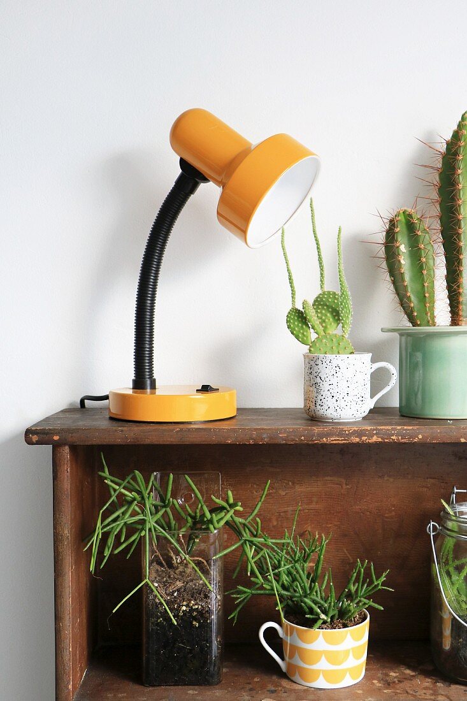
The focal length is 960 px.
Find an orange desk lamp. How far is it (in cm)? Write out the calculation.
Location: (241, 212)
Edges: (146, 420), (248, 141)
Size in the image = sqrt((248 - 146)^2 + (420 - 141)^2) = 297 px
Real size ≈ 34.7 cm
Distance from the camera = focal length * real size / size in the image = 960 * 34.7 / 297 = 112.2 cm
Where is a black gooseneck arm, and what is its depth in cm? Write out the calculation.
Location: (153, 272)
Edges: (132, 387), (181, 158)
Size in the image = sqrt((181 - 132)^2 + (387 - 158)^2) = 234 px
Real size ≈ 28.6 cm
Distance from the camera = focal length * real size / size in the image = 960 * 28.6 / 234 = 117.3 cm
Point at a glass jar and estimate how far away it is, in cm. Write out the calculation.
Location: (185, 598)
Edges: (180, 682), (193, 472)
Size in the image = sqrt((193 - 180)^2 + (682 - 472)^2) = 210 px
Real size ≈ 24.3 cm
Distance from the camera = focal length * real size / size in the image = 960 * 24.3 / 210 = 111.1 cm
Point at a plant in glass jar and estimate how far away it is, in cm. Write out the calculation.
Location: (172, 566)
Edges: (157, 474), (195, 684)
Size in the image = sqrt((195 - 157)^2 + (684 - 474)^2) = 213 px
Real size ≈ 24.7 cm
Distance from the camera = focal length * real size / size in the image = 960 * 24.7 / 213 = 111.3 cm
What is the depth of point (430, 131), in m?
1.271
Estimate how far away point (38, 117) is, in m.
1.258
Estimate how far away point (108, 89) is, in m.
1.259
